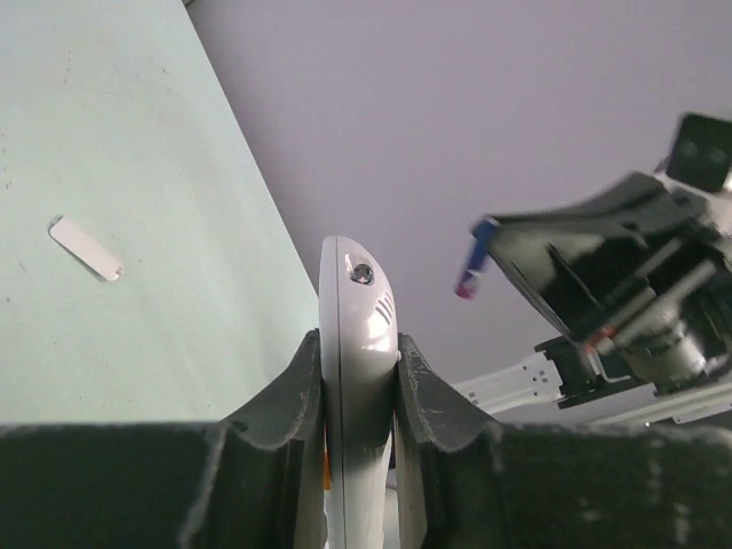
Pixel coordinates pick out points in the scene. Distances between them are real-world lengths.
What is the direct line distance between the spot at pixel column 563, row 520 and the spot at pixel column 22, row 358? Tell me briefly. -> Somewhere around 35.1 centimetres.
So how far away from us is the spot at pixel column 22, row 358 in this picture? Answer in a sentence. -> That's 28.6 centimetres.
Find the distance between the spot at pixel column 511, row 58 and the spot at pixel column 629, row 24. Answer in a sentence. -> They're about 17.7 centimetres apart.
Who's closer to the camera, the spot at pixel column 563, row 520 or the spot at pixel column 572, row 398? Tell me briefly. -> Should be the spot at pixel column 563, row 520.
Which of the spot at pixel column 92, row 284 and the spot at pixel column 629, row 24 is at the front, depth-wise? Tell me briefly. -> The spot at pixel column 92, row 284, I think.
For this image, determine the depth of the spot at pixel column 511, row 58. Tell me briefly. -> Maybe 73.1 centimetres.
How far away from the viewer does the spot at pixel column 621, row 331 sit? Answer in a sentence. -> It's about 25.3 centimetres away.
